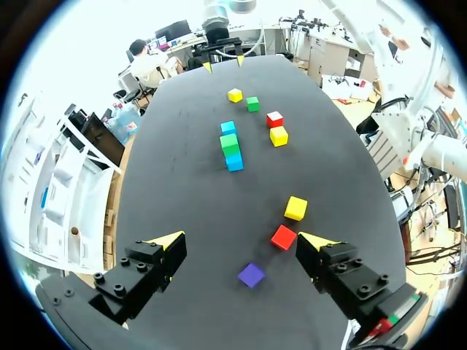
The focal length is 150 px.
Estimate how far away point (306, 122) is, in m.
0.36
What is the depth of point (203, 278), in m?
0.23
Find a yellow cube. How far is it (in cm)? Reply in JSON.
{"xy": [295, 208], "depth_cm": 23.8}
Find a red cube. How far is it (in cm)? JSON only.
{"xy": [284, 236], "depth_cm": 22.0}
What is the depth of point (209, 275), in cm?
22.8
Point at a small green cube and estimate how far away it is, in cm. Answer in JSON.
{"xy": [252, 101], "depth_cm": 37.8}
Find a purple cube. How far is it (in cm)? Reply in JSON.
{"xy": [252, 275], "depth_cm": 19.8}
